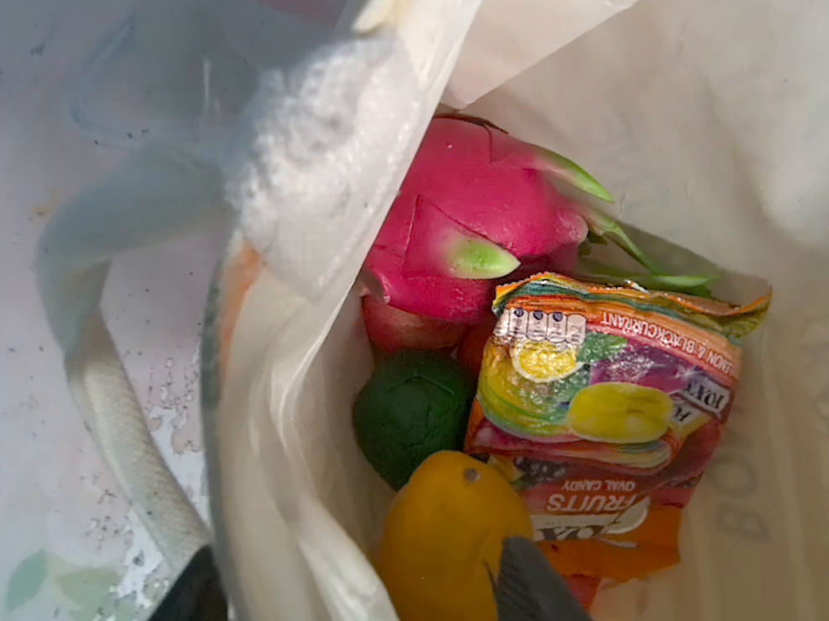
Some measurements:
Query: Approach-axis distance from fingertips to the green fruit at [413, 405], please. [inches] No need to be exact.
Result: 5 in
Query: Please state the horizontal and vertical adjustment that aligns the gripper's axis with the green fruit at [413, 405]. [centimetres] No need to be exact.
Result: 2 cm to the right and 8 cm down
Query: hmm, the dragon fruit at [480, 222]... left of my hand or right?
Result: right
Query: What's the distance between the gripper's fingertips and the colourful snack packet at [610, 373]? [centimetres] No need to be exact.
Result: 17 cm
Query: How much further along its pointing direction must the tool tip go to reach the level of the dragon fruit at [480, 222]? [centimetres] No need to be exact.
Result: 15 cm
